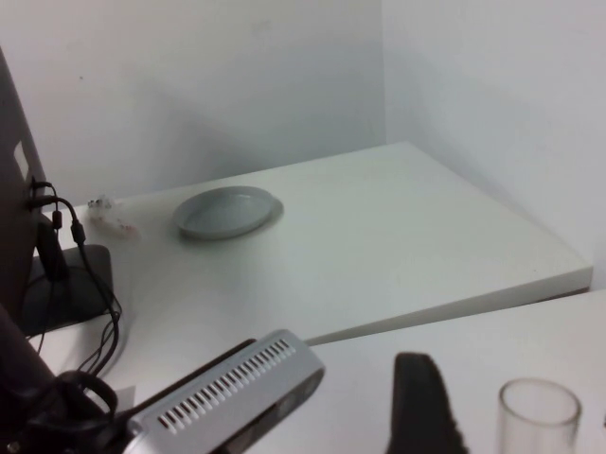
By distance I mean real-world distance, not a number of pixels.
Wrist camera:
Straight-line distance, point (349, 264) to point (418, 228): 0.134 m.
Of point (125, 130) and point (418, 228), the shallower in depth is point (418, 228).
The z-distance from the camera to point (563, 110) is 0.701 m.
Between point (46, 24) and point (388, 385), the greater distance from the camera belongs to point (46, 24).
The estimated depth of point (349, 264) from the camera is 0.766 m.
